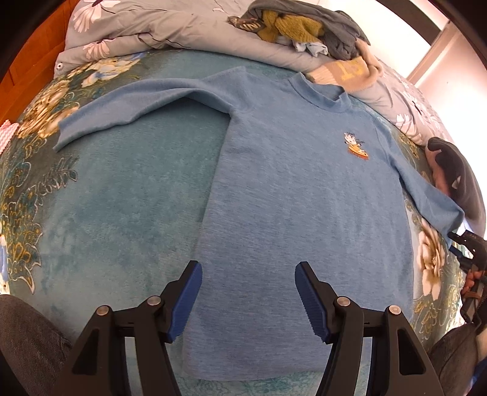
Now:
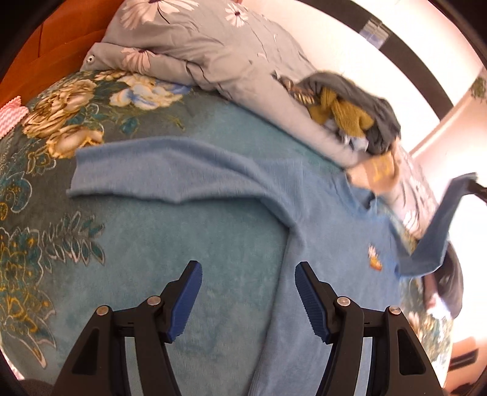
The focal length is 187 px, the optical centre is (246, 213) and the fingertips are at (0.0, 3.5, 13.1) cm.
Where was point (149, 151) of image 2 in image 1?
[111, 100]
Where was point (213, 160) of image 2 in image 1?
[160, 87]
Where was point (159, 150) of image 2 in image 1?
[119, 97]
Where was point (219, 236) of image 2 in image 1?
[163, 134]
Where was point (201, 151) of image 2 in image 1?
[150, 84]
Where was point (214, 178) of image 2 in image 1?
[158, 97]
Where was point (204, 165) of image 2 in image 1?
[152, 93]
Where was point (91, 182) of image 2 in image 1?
[69, 134]
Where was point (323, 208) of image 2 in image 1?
[276, 101]
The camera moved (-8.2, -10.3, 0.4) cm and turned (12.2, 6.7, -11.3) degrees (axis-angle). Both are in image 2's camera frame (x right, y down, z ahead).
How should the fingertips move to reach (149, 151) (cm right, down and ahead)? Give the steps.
In image 1: (111, 100)
Lens distortion: too large to triangulate
Depth by eye ≈ 21.7 cm
Right of the camera ≈ -13.0 cm
Down from the camera ≈ -8.3 cm
From the fingertips = (right, down, depth) − fingertips = (-13.0, -8.3, 21.7) − (0.0, 3.5, 13.1) = (-13.0, -11.8, 8.6) cm
Is that point where the fingertips would close? no
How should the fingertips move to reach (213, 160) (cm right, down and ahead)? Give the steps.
In image 1: (160, 87)
Lens distortion: too large to triangulate
Depth by eye ≈ 24.2 cm
Right of the camera ≈ -4.5 cm
Down from the camera ≈ -7.2 cm
From the fingertips = (right, down, depth) − fingertips = (-4.5, -7.2, 24.2) − (0.0, 3.5, 13.1) = (-4.5, -10.7, 11.1) cm
Is that point where the fingertips would close? no
